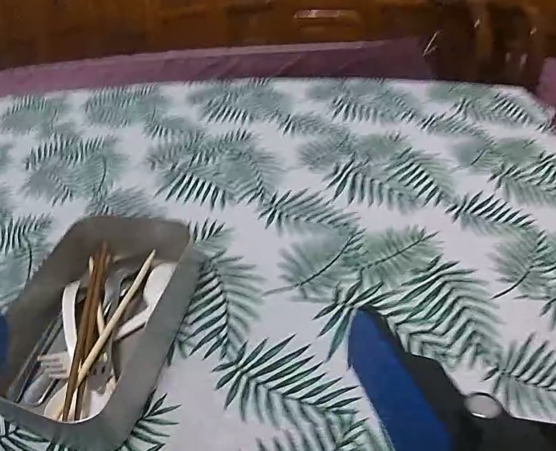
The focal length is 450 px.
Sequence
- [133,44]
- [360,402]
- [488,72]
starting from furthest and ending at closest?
[133,44]
[488,72]
[360,402]

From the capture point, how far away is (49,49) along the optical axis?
56.38 inches

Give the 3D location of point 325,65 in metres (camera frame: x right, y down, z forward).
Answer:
(0.140, -0.424, 1.147)

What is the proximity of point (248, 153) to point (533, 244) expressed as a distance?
372mm

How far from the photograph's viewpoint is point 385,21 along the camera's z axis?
1.253m

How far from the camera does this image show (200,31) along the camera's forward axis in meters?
1.346

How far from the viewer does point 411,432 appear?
91 mm

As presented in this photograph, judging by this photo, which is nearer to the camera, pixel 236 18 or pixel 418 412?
pixel 418 412

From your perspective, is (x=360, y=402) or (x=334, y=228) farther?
(x=334, y=228)

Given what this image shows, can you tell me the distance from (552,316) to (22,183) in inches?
26.08

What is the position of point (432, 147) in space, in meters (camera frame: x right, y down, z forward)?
(0.212, -0.100, 0.572)

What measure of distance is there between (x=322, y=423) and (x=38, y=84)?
140.0 centimetres

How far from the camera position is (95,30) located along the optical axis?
1384mm

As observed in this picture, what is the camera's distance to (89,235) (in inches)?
15.95

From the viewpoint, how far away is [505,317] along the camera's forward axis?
35.0cm

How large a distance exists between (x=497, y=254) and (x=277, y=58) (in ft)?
3.191

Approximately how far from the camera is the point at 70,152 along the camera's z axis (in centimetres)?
62.1

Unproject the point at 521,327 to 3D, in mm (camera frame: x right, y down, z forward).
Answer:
(215, 89, 340)

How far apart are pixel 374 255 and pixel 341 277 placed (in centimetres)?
4.3

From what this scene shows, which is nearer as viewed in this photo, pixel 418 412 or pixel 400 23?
pixel 418 412

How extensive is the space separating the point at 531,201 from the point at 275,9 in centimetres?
108.5

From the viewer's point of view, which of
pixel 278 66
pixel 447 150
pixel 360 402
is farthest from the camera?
pixel 278 66

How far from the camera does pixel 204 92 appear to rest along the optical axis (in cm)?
76.6
